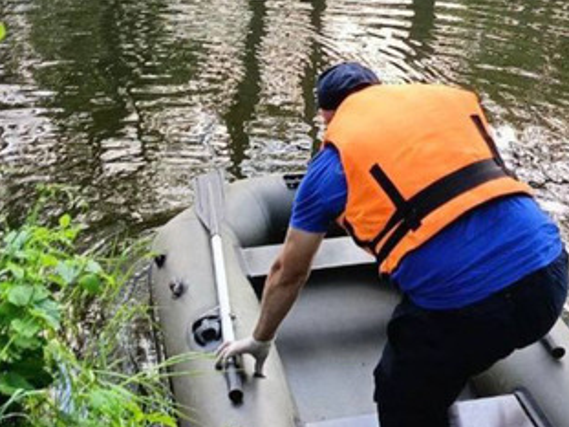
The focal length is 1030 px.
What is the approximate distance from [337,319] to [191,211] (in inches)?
31.6

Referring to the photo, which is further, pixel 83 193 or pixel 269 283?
pixel 83 193

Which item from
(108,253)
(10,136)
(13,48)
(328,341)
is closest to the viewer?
(328,341)

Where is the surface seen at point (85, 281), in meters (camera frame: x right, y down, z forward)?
(-0.54, 0.18, 2.78)

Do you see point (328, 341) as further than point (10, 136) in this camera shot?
No

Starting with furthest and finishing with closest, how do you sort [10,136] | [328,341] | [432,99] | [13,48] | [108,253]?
[13,48]
[10,136]
[108,253]
[328,341]
[432,99]

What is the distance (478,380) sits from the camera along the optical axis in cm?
345

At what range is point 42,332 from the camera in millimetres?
2879

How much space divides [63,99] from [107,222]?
60.8 inches

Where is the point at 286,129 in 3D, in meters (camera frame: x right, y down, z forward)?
(0.01, -0.49, 5.90)

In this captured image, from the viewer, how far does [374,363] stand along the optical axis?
11.9 feet

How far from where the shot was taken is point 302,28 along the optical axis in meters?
7.28

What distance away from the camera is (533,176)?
531cm

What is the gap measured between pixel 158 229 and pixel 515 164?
6.71 feet

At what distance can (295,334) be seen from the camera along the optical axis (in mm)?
3701

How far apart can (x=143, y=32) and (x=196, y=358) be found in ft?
14.3

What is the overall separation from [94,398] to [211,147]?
10.4 ft

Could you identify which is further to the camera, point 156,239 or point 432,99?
point 156,239

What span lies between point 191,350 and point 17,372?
2.68ft

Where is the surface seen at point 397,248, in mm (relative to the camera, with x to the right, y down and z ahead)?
(283, 86, 2573)

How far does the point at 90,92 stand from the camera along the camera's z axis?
6.30 m

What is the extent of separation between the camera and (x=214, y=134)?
19.1 feet

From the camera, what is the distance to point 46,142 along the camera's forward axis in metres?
5.66
